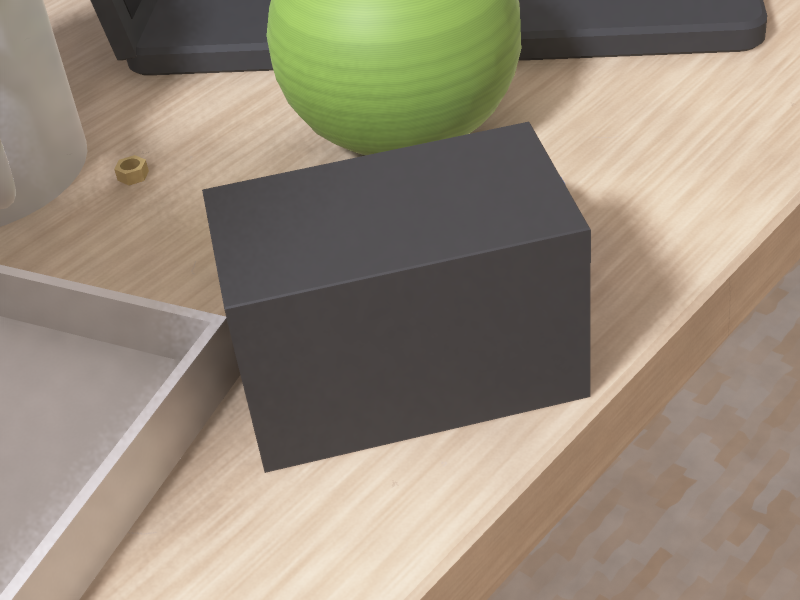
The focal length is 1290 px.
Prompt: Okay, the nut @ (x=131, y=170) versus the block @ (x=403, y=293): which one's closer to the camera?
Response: block

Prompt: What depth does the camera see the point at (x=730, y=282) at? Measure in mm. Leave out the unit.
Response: 377

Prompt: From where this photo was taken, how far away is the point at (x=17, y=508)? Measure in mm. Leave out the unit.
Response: 327

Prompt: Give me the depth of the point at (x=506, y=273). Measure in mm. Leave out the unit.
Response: 307

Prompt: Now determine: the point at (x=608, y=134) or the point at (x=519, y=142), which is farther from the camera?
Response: point at (x=608, y=134)

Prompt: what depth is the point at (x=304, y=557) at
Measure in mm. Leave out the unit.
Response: 310

